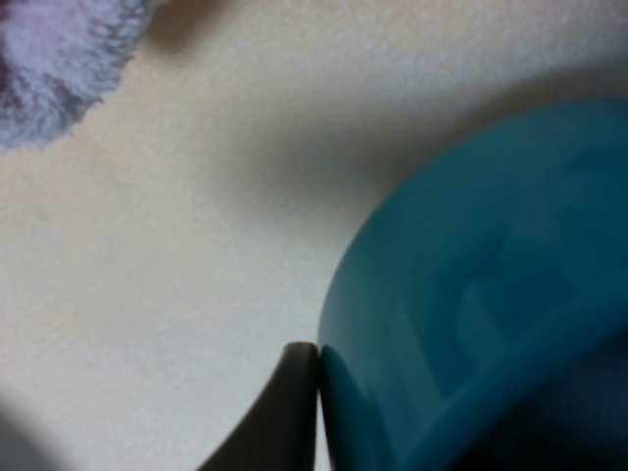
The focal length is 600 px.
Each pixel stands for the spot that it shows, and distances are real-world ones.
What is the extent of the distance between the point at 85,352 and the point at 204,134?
0.250 ft

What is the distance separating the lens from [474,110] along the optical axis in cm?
12.0

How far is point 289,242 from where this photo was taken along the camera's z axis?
0.460ft

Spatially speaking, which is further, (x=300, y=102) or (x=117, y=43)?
(x=300, y=102)

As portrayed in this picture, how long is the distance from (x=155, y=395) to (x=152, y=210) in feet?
0.190

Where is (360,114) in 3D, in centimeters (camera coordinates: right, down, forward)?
(1.0, -2.4, 12.4)

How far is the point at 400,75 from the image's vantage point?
0.119 meters

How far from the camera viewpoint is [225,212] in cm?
14.0

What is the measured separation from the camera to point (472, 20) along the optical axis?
4.46 inches

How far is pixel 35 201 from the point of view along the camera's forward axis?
0.487ft

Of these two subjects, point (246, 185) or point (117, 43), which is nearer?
point (117, 43)

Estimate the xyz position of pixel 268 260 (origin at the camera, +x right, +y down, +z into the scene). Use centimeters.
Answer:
(-1.1, 0.7, 14.4)

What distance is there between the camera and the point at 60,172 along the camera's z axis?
0.143 meters

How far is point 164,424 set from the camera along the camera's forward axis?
0.570 ft

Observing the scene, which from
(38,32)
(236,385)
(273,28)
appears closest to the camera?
(38,32)

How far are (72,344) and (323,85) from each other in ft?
0.335

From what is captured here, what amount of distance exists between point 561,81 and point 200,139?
0.075m

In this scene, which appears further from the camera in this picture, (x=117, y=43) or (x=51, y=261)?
(x=51, y=261)

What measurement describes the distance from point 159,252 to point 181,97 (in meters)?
0.041

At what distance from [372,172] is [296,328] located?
0.157ft

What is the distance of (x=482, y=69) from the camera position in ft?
0.382

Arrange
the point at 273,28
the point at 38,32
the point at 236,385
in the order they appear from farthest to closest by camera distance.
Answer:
1. the point at 236,385
2. the point at 273,28
3. the point at 38,32

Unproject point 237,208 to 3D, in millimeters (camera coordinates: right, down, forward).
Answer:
(-17, -5, 138)
